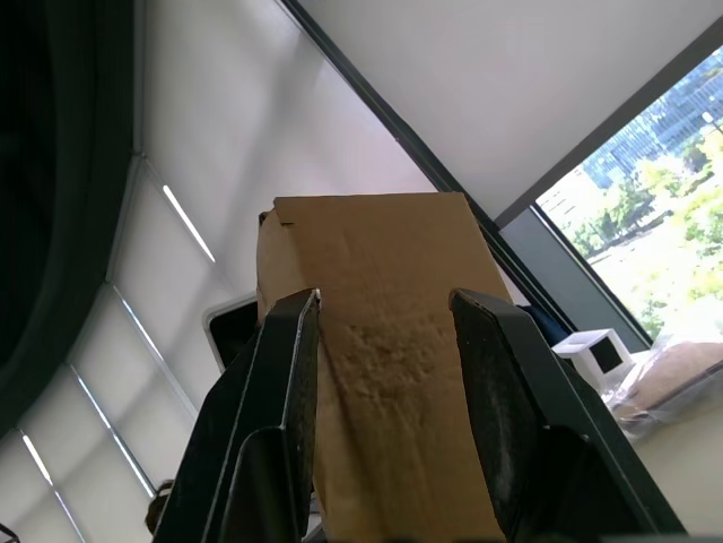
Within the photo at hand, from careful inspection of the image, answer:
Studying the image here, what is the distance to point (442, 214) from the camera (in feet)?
0.414

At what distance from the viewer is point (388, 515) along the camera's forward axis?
9.0cm

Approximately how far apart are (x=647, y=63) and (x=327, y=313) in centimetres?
80.7

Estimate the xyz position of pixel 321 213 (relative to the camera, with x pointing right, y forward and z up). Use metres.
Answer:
(-0.011, 0.121, 0.016)

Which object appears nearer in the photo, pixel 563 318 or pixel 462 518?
pixel 462 518

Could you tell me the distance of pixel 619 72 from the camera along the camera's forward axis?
71.2 cm

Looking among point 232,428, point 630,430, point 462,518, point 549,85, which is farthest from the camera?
point 549,85

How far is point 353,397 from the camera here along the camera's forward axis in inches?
3.90

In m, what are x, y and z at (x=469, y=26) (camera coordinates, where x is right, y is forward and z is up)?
(0.201, 0.822, 0.462)

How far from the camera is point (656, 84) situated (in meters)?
0.686

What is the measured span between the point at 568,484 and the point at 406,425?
0.149 ft

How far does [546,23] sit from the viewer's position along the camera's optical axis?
29.57 inches

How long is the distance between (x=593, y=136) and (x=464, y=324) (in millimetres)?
823

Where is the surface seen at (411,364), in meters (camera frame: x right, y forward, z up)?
(0.012, 0.112, -0.024)

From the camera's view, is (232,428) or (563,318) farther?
(563,318)

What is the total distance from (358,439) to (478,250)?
64mm

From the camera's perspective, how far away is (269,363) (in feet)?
0.224

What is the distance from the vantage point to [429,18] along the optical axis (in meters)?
0.854

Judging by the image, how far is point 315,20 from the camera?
102.1 cm

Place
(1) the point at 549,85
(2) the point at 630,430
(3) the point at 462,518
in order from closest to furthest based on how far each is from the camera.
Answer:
(3) the point at 462,518 → (2) the point at 630,430 → (1) the point at 549,85

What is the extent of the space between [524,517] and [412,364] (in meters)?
0.051

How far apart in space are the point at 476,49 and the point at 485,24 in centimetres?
4.4

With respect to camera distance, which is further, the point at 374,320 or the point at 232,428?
the point at 374,320
